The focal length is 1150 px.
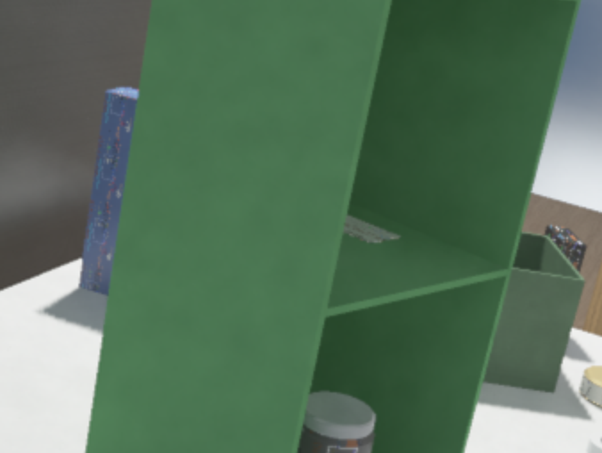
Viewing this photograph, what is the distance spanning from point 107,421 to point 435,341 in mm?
349

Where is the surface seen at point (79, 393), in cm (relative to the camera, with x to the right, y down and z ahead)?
(-25.7, 19.3, 134.3)

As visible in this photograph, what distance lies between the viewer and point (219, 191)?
1.00 m

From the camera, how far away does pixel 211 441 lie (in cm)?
104.2

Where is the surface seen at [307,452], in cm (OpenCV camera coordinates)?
(0.6, 21.2, 108.3)

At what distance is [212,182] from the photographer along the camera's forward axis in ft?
3.31

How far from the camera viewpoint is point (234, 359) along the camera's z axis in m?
1.01

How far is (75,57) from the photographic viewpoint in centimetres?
179.7

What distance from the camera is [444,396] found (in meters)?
1.22

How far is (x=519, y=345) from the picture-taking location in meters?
1.59

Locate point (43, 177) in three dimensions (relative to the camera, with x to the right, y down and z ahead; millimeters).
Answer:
(-401, -76, 1808)

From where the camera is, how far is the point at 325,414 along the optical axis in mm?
1087

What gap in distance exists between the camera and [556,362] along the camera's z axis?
1599 millimetres

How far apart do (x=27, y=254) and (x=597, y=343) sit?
919 mm
